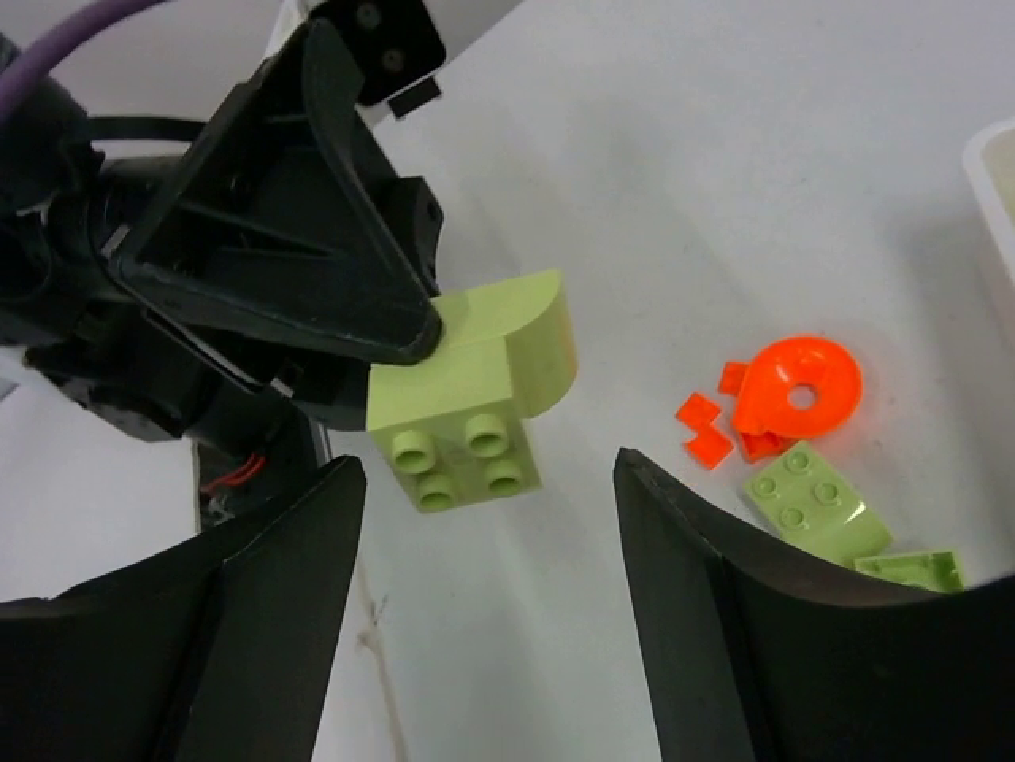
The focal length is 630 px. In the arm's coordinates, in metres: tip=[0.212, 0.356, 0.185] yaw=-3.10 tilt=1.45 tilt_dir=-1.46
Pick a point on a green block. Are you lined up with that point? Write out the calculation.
Green block: pixel (815, 508)
Spot straight below the gripper: (488, 466)
Gap right in the image: about 0.065 m
Gap up in the image: about 0.023 m, after correcting for the viewing angle (in raw pixels, the point is below the landing spot)
Image right, in the arm's axes = (cos(yaw), sin(yaw)) = (cos(-3.10), sin(-3.10)) = (-0.999, -0.042)
Image up, in the arm's axes = (-sin(yaw), cos(yaw)) = (0.042, -0.999)
Move = gap right * image right + gap up * image up = 0.065 * (-0.999, -0.042) + 0.023 * (0.042, -0.999) = (-0.064, -0.026) m
Goal = tip + move = (0.212, 0.356) + (-0.064, -0.026) = (0.148, 0.330) m
Distance to move = sqrt((-0.064)^2 + (-0.026)^2) = 0.069 m
Lined up (within 0.02 m)? 0.069 >= 0.02, so no
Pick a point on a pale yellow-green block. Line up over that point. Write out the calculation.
Pale yellow-green block: pixel (446, 416)
Spot straight below the gripper: (488, 466)
Gap right in the image: about 0.001 m
Gap up in the image: about 0.003 m
Image right, in the arm's axes = (cos(yaw), sin(yaw)) = (cos(-3.10), sin(-3.10)) = (-0.999, -0.042)
Image up, in the arm's axes = (-sin(yaw), cos(yaw)) = (0.042, -0.999)
Move = gap right * image right + gap up * image up = 0.001 * (-0.999, -0.042) + 0.003 * (0.042, -0.999) = (-0.001, -0.003) m
Goal = tip + move = (0.212, 0.356) + (-0.001, -0.003) = (0.211, 0.353) m
Distance to move = sqrt((-0.001)^2 + (-0.003)^2) = 0.003 m
Lined up before moving (within 0.02 m)? 0.003 < 0.02, so yes
